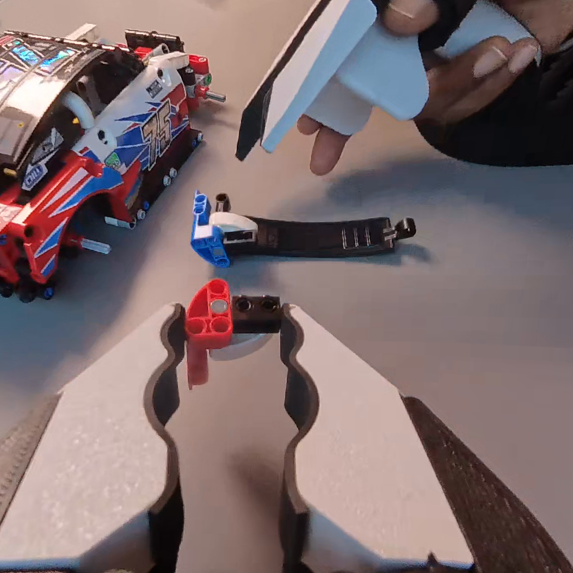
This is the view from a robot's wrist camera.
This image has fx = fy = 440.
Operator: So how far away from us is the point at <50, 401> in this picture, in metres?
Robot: Around 0.084 m.
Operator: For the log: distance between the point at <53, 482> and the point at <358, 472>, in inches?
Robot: Best guess: 2.1 in.
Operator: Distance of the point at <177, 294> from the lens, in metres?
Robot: Looks like 0.221 m.
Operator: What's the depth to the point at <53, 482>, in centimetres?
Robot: 6.6 cm, roughly.
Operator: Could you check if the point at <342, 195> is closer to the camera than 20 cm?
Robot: no
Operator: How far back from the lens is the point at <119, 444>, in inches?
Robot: That's 3.0 in.
